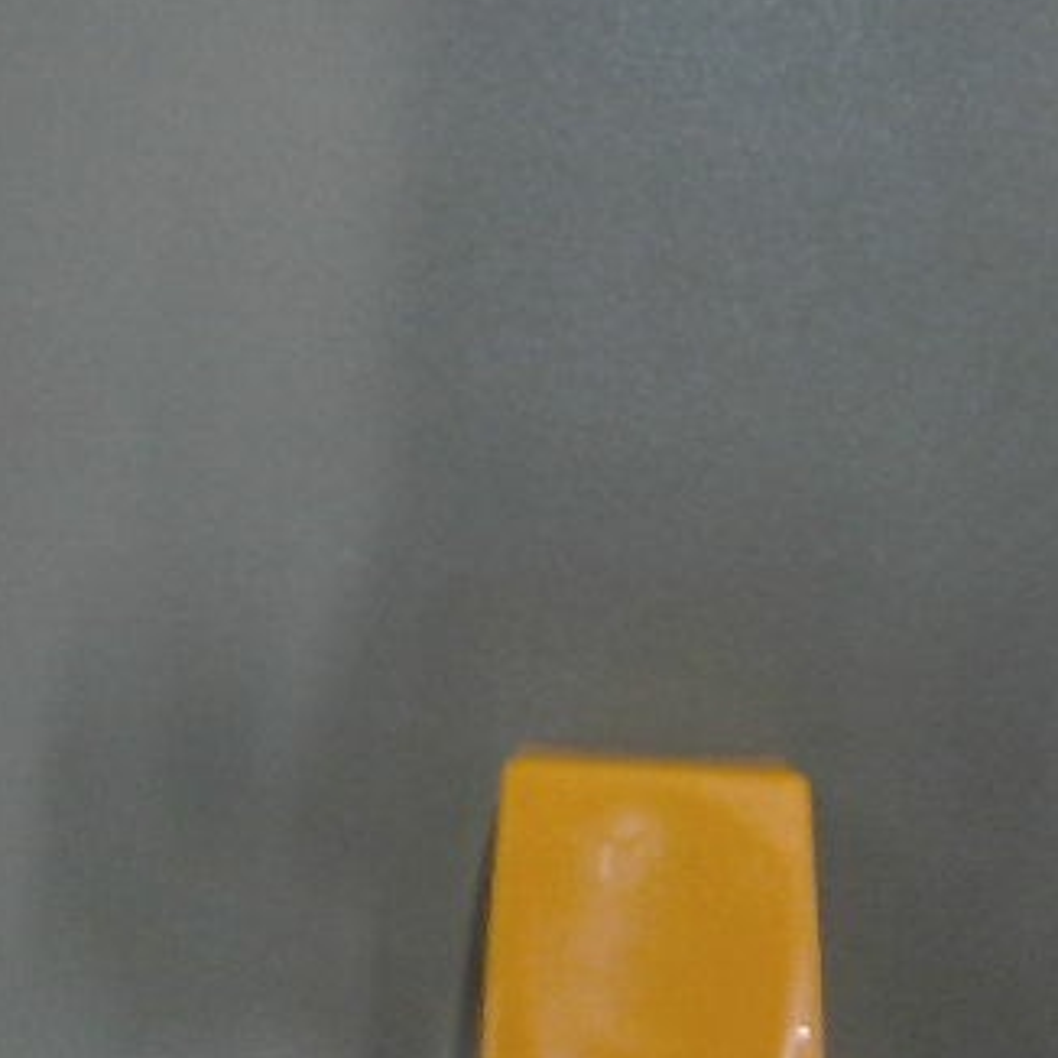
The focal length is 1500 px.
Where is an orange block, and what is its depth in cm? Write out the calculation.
Position in the image: (657, 881)
Endpoints: (488, 934), (816, 934)
Apparent size = 816 - 488 = 328 px
Physical size ≈ 3.1 cm
Depth = focal length * physical size / apparent size = 1500 * 3.1 / 328 = 14.2 cm
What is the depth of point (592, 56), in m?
0.185
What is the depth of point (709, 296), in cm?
17.9
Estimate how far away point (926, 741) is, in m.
0.169
